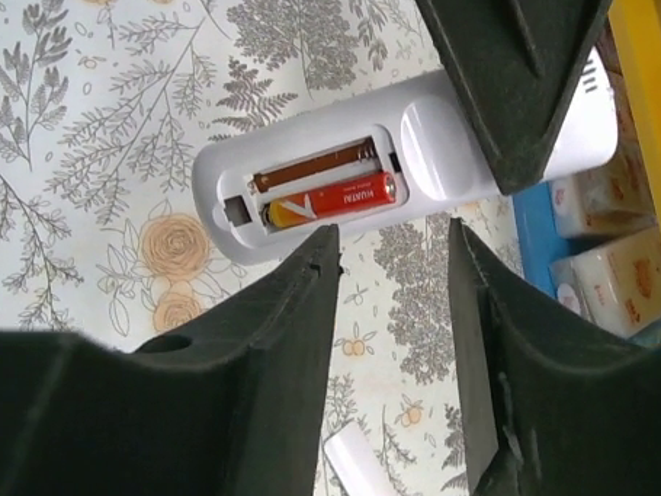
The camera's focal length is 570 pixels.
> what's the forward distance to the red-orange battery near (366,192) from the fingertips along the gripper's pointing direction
2.6 cm or so.
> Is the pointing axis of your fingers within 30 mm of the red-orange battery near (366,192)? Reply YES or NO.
YES
